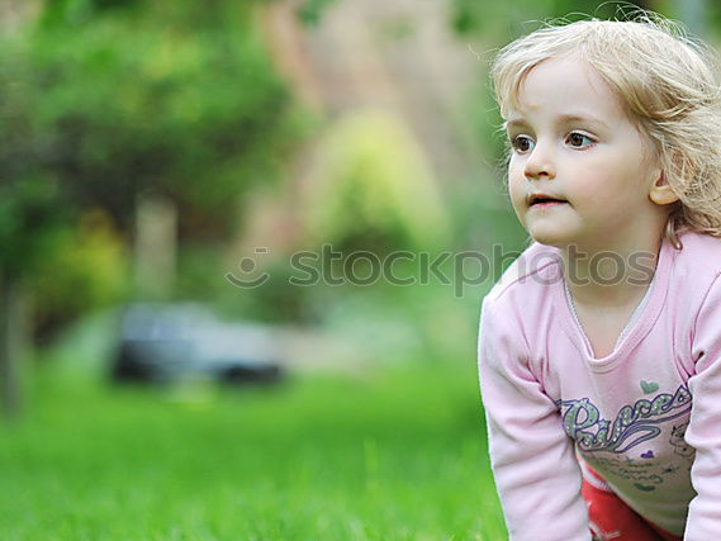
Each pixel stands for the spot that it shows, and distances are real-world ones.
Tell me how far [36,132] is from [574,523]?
445 centimetres

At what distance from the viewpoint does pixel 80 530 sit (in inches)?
132

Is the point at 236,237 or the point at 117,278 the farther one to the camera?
the point at 236,237

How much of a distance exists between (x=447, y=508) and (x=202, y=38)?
16.1 ft

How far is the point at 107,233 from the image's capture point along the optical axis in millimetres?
11164

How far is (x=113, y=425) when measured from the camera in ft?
24.3

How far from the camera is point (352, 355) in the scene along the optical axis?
1286cm

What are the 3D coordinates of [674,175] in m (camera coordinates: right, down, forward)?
(0.52, -0.16, 2.16)

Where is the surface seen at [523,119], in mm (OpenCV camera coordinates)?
(267, -247, 2154)

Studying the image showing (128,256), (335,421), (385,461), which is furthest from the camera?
(128,256)

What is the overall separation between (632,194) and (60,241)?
575 cm

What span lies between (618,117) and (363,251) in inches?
478

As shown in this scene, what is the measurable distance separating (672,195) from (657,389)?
0.32 m

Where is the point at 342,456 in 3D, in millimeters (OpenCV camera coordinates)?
(-67, 710, 5060)

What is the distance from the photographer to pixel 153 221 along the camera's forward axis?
52.0ft

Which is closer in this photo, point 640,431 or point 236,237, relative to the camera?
point 640,431

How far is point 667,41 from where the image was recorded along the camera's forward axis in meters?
2.19

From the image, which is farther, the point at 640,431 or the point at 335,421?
the point at 335,421

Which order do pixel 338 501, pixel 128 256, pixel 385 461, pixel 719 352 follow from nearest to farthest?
pixel 719 352, pixel 338 501, pixel 385 461, pixel 128 256

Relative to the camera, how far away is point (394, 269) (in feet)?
47.2

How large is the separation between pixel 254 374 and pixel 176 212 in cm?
541

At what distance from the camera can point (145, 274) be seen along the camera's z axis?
50.1 feet

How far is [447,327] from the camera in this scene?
12.9 meters
